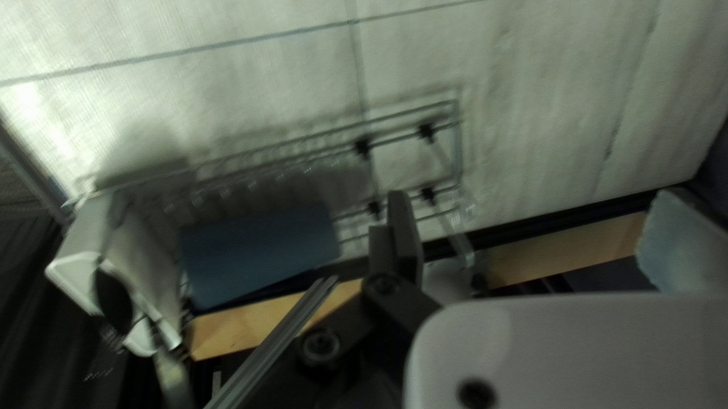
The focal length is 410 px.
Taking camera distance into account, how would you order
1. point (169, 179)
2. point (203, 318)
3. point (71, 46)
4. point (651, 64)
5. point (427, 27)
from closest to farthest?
point (71, 46)
point (427, 27)
point (169, 179)
point (651, 64)
point (203, 318)

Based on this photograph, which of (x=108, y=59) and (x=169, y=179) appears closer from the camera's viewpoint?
(x=108, y=59)

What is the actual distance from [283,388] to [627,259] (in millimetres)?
806

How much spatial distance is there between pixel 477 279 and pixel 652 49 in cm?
37.6

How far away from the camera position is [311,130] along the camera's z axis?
40.6cm

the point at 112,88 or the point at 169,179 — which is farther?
the point at 169,179

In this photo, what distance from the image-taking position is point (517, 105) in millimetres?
442

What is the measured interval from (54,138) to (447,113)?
1.205ft

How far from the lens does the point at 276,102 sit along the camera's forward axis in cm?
37.8

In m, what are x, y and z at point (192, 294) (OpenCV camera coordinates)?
(-0.155, 0.083, 0.377)

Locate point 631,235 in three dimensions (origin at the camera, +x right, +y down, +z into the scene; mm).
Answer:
(438, 51, 663)

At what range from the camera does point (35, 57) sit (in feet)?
1.020

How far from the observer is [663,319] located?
0.078 meters

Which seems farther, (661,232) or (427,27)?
(427,27)

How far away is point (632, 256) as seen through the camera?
711mm

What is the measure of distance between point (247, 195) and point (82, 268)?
16.2 cm

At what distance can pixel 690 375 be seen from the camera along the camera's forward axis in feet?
0.224

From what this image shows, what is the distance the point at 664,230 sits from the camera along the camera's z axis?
0.138m

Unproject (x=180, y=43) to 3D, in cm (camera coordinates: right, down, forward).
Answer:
(-14.5, -12.9, 32.7)

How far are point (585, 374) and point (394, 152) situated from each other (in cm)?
38.8

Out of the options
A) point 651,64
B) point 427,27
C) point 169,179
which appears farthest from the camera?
point 651,64

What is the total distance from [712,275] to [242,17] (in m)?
0.332

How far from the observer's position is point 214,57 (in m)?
0.340
